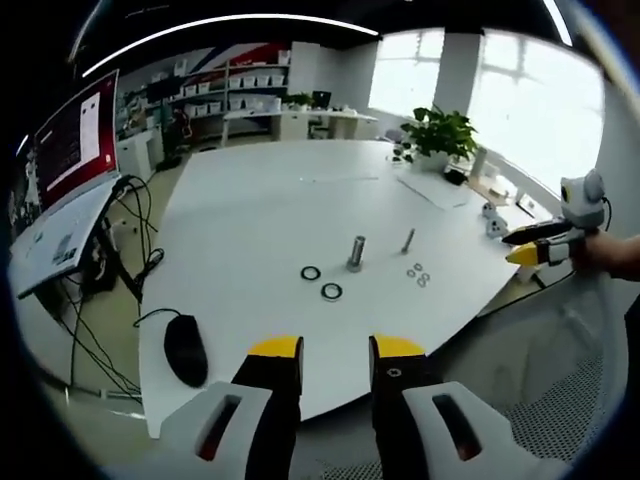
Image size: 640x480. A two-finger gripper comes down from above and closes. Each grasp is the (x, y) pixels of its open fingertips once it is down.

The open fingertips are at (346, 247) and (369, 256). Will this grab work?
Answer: Yes

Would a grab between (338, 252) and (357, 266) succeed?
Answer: No

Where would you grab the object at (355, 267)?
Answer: [[344, 242], [370, 263]]

